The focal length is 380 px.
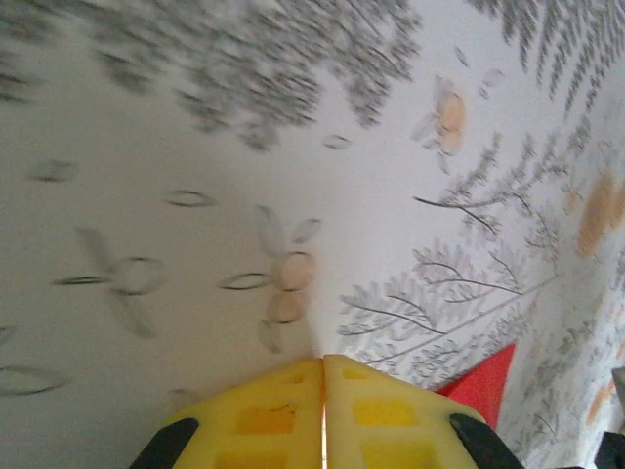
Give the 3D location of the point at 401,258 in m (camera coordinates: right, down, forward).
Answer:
(0.024, 0.006, 0.104)

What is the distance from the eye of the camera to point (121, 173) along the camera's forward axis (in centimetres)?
5.7

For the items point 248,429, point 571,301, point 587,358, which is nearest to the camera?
point 248,429

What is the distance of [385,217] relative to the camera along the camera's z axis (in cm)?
9.6

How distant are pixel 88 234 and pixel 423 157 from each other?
3.09 inches

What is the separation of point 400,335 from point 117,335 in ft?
0.257

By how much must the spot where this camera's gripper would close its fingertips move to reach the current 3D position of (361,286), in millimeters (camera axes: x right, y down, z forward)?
(10, -21, 3)

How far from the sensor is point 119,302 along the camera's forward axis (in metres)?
0.061

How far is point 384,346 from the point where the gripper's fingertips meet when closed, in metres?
0.024

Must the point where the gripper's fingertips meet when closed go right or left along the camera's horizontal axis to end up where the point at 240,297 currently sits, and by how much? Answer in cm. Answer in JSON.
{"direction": "left", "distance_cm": 1.7}

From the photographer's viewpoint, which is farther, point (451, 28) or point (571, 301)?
point (571, 301)

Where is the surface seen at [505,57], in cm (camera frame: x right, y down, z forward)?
(5.7, -5.3, 11.3)

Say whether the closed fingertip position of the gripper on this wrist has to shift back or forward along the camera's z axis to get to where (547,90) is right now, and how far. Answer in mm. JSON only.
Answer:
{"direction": "forward", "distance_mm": 40}

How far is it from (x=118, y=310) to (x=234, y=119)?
0.037 meters

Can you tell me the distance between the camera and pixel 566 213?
6.86 inches

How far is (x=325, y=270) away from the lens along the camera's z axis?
0.088 metres

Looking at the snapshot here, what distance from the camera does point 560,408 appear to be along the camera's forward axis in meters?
0.253

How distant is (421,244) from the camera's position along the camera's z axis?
109 mm

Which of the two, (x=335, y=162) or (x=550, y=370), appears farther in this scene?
(x=550, y=370)

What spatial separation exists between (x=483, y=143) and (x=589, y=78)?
79 millimetres

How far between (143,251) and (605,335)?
13.52 inches

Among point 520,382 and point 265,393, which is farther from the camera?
point 520,382

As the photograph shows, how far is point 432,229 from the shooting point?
0.110 metres

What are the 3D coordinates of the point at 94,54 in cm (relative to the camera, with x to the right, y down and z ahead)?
(-3.0, -2.5, 5.1)

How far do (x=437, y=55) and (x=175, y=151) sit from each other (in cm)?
7.0

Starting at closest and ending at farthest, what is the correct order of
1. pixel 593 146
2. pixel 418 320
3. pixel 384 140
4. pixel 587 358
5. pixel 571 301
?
pixel 384 140 < pixel 418 320 < pixel 593 146 < pixel 571 301 < pixel 587 358

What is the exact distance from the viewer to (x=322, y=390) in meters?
0.073
